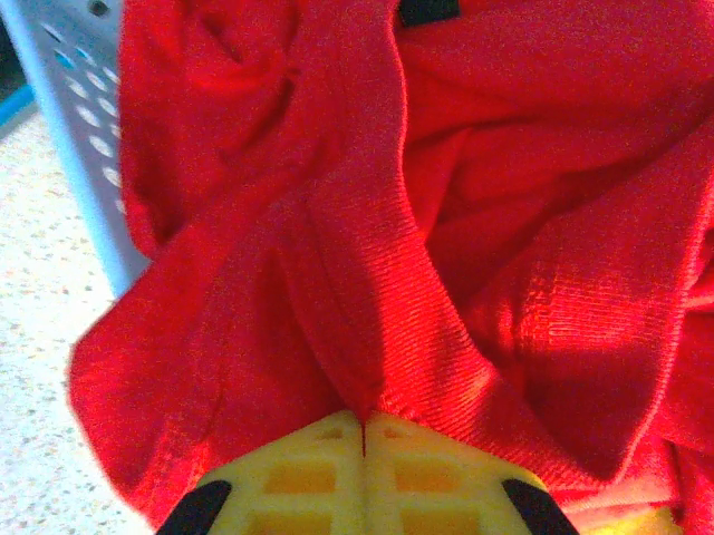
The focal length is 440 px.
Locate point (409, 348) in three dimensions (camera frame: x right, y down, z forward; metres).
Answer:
(0.010, 0.014, 0.082)

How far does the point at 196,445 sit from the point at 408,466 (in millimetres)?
50

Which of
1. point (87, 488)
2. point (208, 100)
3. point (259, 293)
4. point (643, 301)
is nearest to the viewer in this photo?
point (643, 301)

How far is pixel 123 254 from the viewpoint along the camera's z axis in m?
0.136

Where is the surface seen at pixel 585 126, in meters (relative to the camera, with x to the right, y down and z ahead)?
(0.045, -0.029, 0.087)

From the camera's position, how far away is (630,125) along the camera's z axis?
0.268 ft

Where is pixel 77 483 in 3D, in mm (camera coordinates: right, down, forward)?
(-141, 106, 216)

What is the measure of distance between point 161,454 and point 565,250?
0.093 m

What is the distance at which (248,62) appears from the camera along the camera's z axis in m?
0.153

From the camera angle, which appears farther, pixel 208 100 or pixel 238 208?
pixel 208 100

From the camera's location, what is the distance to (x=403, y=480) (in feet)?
0.222

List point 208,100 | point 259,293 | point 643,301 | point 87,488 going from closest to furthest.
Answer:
point 643,301 → point 259,293 → point 208,100 → point 87,488

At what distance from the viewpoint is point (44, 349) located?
23.3 cm

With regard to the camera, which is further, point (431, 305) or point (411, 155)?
point (411, 155)

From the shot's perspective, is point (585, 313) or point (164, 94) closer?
point (585, 313)

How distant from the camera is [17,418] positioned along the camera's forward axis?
230 mm

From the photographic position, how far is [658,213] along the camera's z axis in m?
0.074

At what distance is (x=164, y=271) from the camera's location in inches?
4.30

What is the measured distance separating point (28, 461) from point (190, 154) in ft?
0.631

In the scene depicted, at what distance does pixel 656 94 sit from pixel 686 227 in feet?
0.084

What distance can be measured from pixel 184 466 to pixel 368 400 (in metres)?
0.045

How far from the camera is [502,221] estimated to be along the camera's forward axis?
0.302 ft

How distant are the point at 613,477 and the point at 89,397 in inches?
4.34
